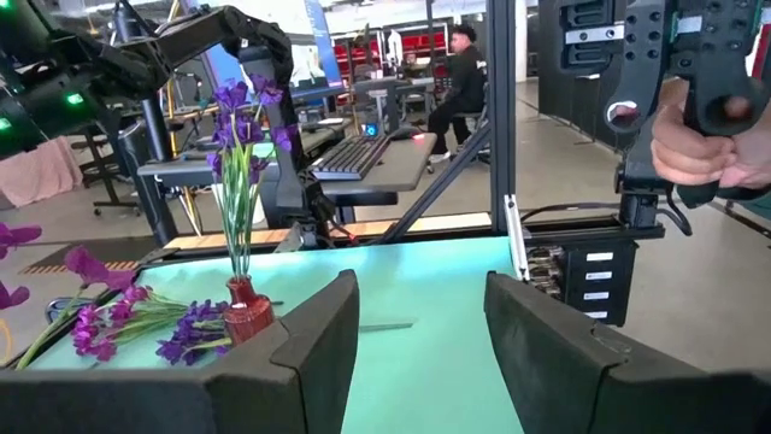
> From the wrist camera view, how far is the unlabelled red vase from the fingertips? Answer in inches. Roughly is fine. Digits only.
16
